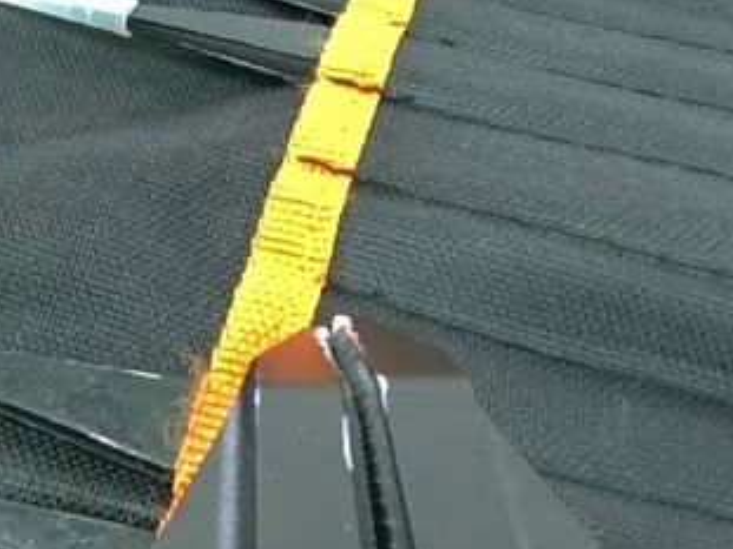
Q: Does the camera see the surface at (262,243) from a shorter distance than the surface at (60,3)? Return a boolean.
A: true
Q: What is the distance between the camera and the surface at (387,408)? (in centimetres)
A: 7.6 cm
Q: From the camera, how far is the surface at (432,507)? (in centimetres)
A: 6.5 cm
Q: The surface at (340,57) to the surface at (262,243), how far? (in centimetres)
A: 3.5 cm
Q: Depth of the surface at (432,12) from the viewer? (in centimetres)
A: 14.8 cm
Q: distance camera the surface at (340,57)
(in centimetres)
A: 13.9 cm
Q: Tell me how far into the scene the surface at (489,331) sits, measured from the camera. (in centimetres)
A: 11.9 cm
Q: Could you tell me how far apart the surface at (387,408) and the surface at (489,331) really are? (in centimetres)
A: 4.6 cm
